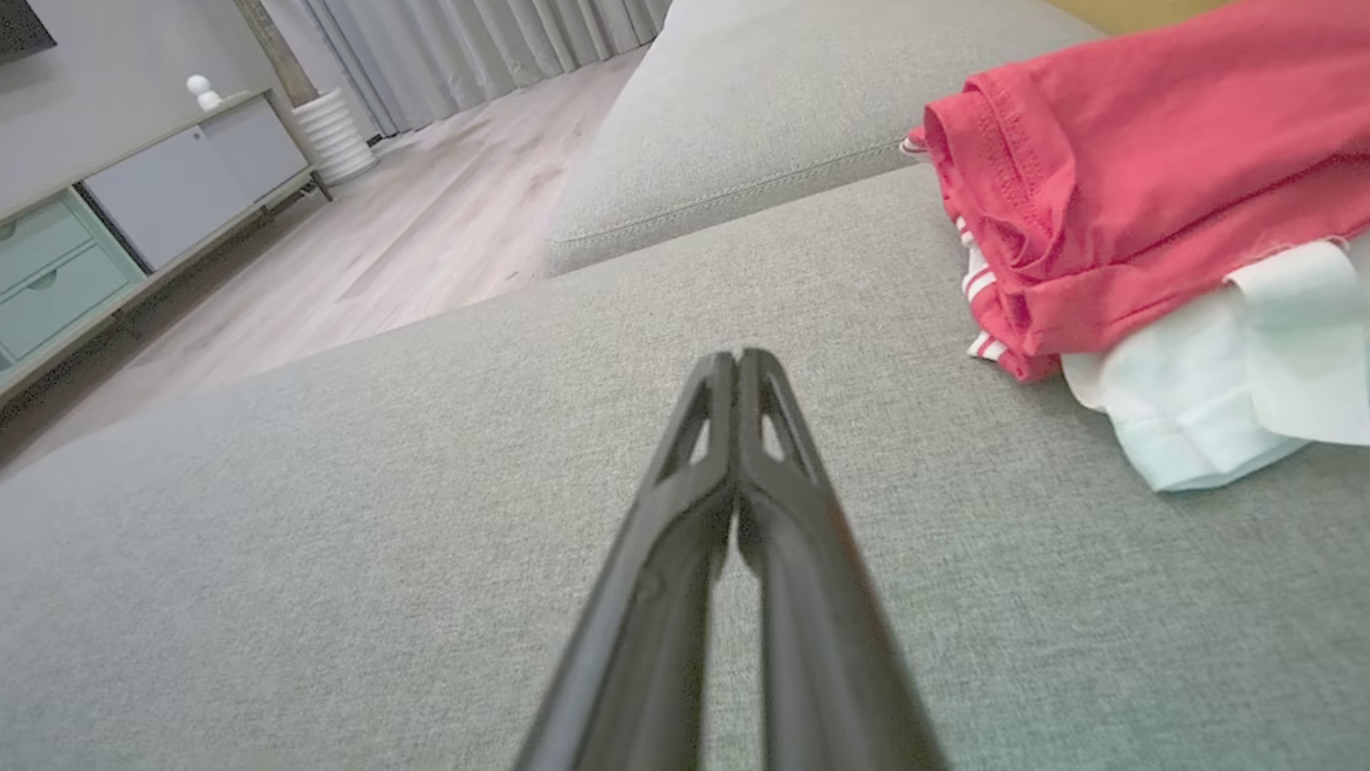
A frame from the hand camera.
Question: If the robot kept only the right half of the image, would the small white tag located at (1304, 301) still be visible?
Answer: yes

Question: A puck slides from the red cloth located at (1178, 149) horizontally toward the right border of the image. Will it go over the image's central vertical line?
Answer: no

